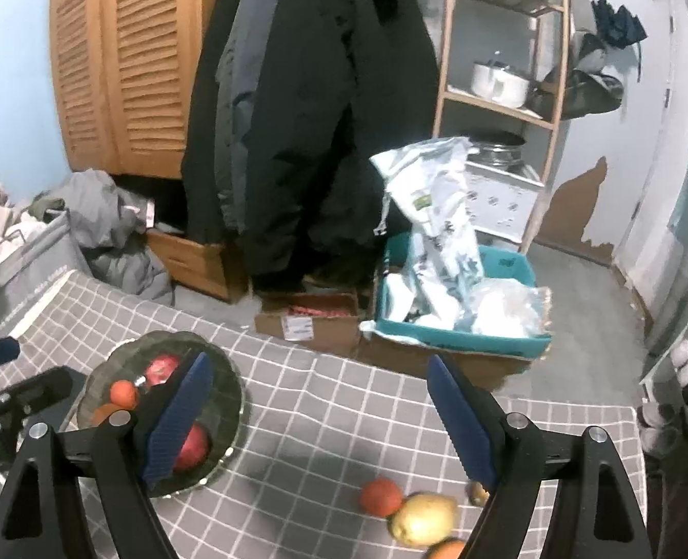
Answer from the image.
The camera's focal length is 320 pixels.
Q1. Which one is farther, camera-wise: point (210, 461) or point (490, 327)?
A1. point (490, 327)

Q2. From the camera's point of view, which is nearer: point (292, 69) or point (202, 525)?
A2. point (202, 525)

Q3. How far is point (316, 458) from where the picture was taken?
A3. 12.8 inches

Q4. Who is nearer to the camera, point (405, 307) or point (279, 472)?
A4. point (279, 472)

